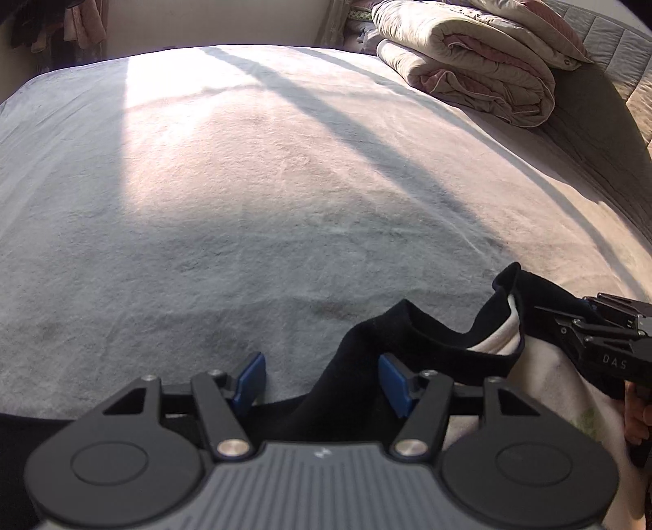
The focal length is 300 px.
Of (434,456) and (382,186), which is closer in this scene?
(434,456)

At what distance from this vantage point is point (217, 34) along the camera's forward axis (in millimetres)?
1421

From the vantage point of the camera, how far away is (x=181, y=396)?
0.09 m

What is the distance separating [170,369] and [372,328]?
0.359 feet

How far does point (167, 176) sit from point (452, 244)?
0.889 feet

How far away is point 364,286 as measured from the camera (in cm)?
20.5

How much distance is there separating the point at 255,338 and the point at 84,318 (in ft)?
0.38

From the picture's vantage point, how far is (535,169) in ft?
1.52

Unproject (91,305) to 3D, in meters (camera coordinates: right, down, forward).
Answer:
(-0.148, 0.012, 0.155)

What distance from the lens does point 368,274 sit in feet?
0.69

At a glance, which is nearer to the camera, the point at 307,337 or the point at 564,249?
the point at 307,337

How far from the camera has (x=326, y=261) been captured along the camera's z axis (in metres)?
0.21

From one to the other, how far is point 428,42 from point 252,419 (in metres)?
0.84

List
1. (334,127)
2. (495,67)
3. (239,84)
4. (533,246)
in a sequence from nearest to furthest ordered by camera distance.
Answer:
(533,246)
(334,127)
(239,84)
(495,67)

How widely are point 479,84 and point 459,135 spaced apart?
15.16 inches

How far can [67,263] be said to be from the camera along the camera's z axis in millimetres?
169

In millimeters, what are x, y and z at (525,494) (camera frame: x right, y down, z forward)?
(40, 41, 39)

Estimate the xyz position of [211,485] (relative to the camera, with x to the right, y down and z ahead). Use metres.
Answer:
(-0.021, 0.038, 0.047)

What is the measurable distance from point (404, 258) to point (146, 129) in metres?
0.35

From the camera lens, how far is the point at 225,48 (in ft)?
2.49

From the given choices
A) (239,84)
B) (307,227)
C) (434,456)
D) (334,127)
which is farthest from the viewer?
(239,84)

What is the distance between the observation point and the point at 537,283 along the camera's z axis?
0.666 feet

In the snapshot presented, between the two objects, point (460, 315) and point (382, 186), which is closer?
point (460, 315)
